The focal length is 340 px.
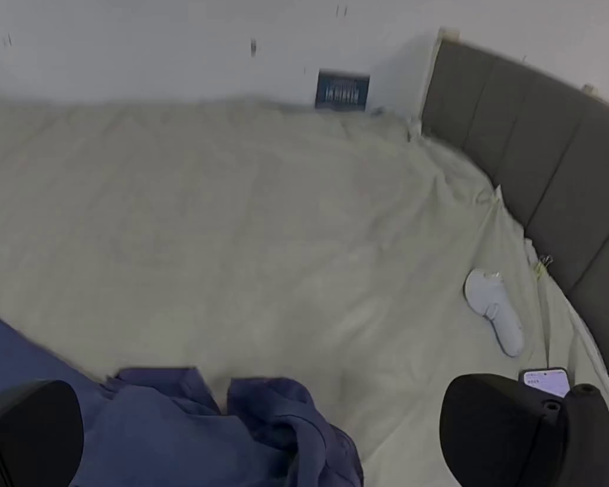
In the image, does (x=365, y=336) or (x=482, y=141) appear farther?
(x=482, y=141)

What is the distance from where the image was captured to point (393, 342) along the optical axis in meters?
0.372

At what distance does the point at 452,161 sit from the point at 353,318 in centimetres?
49.5

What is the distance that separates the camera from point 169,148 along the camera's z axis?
2.051 feet

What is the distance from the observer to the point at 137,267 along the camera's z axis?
39.2 centimetres

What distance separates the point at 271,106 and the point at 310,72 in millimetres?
239

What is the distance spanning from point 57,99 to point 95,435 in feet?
4.189

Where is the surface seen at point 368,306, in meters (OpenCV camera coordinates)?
(0.079, 0.077, 0.403)

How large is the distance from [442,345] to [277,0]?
3.309 feet

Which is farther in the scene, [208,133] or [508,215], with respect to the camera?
[208,133]

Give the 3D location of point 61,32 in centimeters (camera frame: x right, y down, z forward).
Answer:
(-83.4, -73.3, 79.9)

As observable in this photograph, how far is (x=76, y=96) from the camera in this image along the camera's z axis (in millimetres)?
962

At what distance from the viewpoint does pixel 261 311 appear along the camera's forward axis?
0.381 metres

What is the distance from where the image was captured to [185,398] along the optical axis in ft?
0.925

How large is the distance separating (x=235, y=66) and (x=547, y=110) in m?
0.895

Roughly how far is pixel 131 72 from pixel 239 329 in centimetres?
103.1

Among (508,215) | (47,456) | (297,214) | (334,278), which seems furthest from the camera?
(508,215)

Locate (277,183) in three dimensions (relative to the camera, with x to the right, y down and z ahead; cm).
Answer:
(-4.6, -10.4, 57.4)

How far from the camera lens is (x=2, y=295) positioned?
30.7 centimetres

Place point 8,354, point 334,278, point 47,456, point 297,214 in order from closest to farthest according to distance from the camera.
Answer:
point 47,456
point 8,354
point 334,278
point 297,214

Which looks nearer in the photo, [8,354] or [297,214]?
[8,354]

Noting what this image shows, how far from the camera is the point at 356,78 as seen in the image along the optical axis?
1.019 m

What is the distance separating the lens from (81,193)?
0.475 meters
